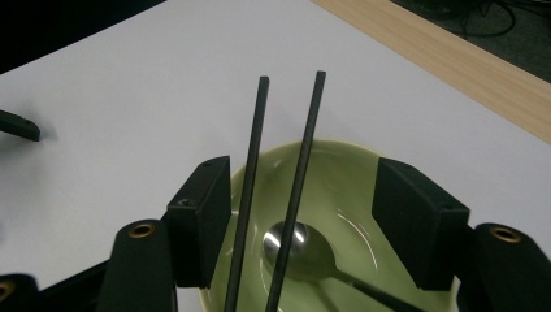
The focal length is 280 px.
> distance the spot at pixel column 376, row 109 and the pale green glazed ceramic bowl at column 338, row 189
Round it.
4 inches
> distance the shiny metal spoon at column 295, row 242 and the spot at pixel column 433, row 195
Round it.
5 inches
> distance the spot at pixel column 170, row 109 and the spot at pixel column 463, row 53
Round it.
13 inches
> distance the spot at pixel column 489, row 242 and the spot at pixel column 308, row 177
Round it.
5 inches
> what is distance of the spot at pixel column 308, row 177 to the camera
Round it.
7 inches
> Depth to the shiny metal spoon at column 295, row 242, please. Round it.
7 inches
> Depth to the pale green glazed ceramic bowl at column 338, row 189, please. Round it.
7 inches
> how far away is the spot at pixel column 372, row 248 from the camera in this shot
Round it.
7 inches
